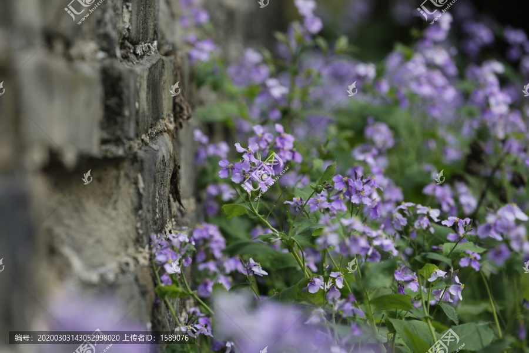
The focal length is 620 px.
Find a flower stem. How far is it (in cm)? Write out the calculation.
Pixel: (492, 305)
Opposite edges: (481, 271), (501, 338)
Span in pixels = sqrt((501 - 481)^2 + (338 - 271)^2) = 70 px
Actual span: about 6.8 cm
Depth = focal length * actual span / span in pixels = 620 * 6.8 / 70 = 60.2 cm
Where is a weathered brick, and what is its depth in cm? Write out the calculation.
Pixel: (155, 183)
Opposite edges: (146, 241), (158, 135)
Span in pixels = sqrt((158 - 146)^2 + (241 - 135)^2) = 107 px
Actual span: about 9.7 cm
Depth = focal length * actual span / span in pixels = 620 * 9.7 / 107 = 56.2 cm
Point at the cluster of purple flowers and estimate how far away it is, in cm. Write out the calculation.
Pixel: (255, 161)
Opposite edges: (221, 177), (293, 137)
Span in pixels = sqrt((293 - 221)^2 + (177 - 137)^2) = 82 px
Actual span: about 7.9 cm
Depth = focal length * actual span / span in pixels = 620 * 7.9 / 82 = 59.7 cm
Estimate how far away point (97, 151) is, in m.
0.481
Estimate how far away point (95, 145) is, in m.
0.478
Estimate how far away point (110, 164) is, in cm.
51.4
